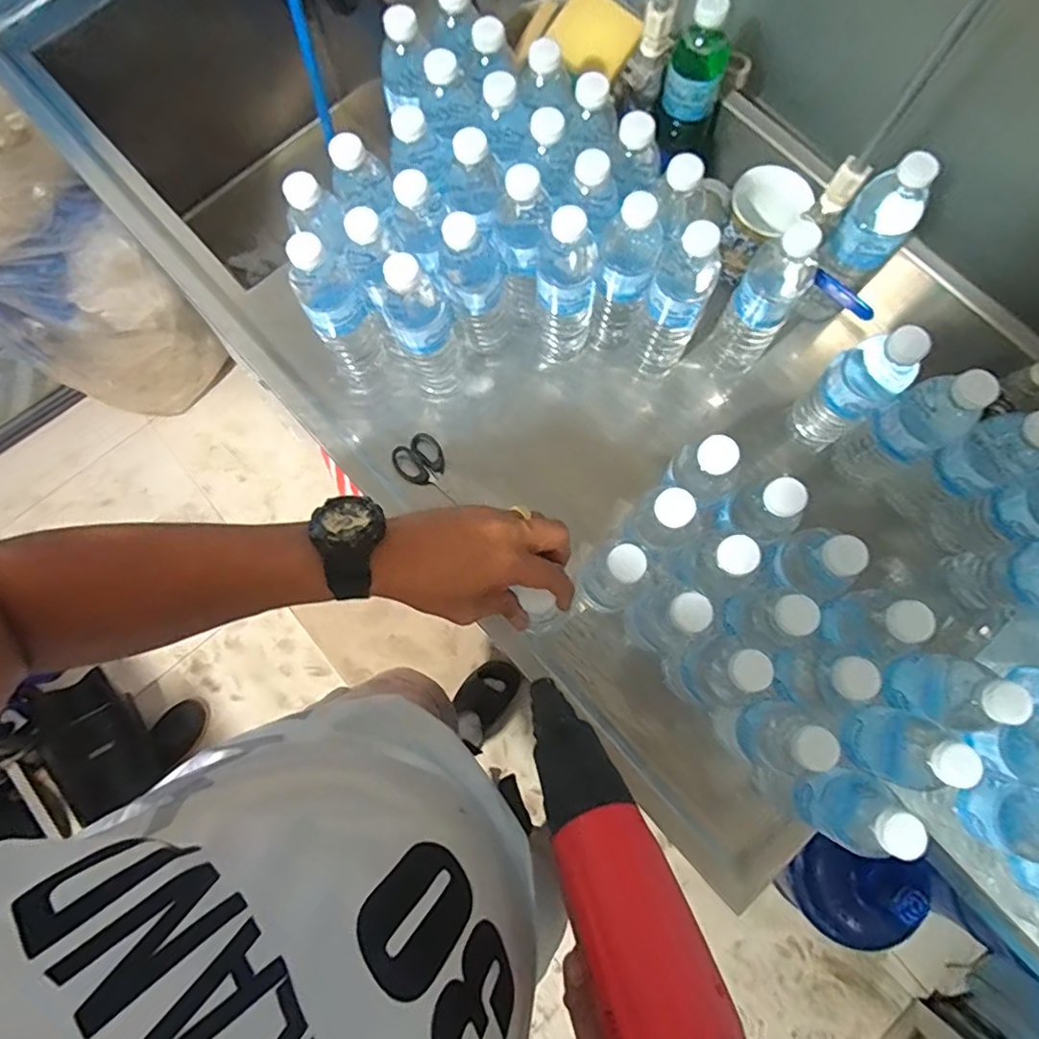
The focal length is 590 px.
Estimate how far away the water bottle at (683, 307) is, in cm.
63.5
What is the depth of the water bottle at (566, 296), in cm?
63.3
